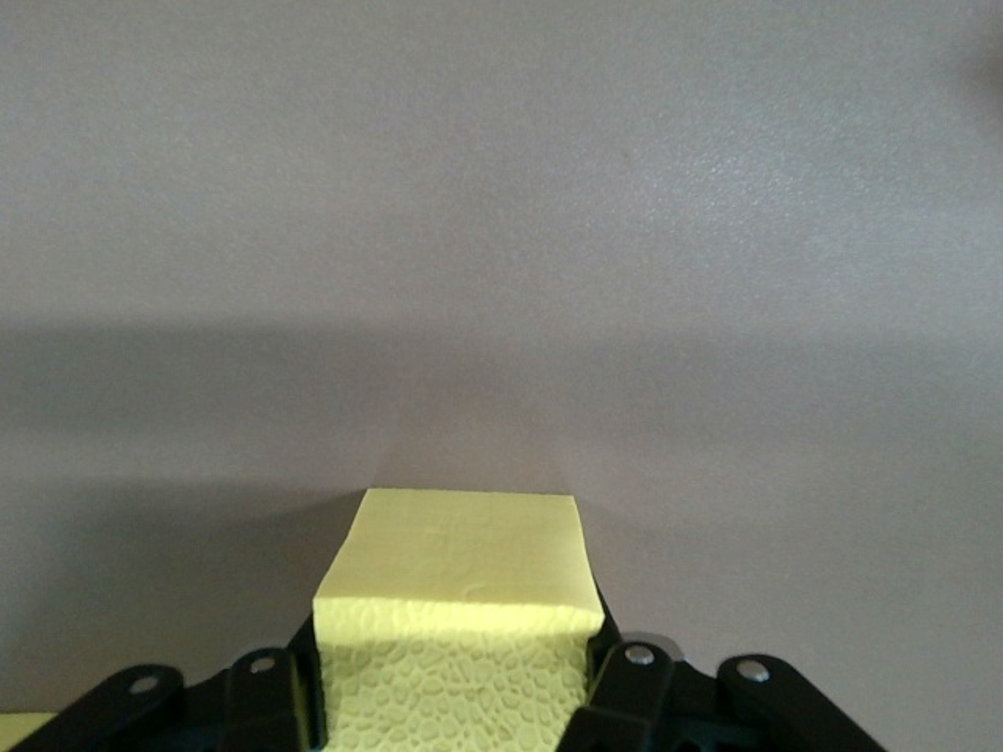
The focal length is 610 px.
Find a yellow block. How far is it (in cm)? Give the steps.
Location: (458, 610)
Opposite edges: (315, 620), (601, 620)
Span in the image = 601 - 315 = 286 px
Real span ≈ 5.7 cm
Distance from the camera = focal length × real span / span in the image = 610 × 5.7 / 286 = 12.2 cm
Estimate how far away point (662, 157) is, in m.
0.17
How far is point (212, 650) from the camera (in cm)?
18.5
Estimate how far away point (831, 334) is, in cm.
17.6
